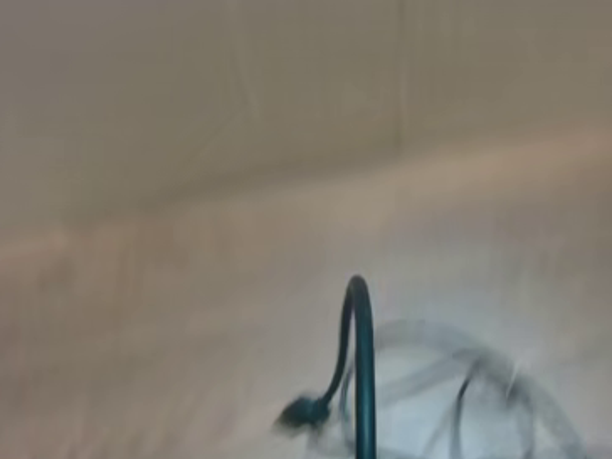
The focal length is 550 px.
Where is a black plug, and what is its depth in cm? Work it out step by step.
Position in the image: (306, 414)
Edge pixels: (281, 413), (328, 413)
Apparent size = 328 - 281 = 47 px
Actual size ~ 4.2 cm
Depth = focal length * actual size / apparent size = 550 * 4.2 / 47 = 49.1 cm
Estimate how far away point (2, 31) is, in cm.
39.7
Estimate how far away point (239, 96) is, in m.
0.490
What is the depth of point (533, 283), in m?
0.528
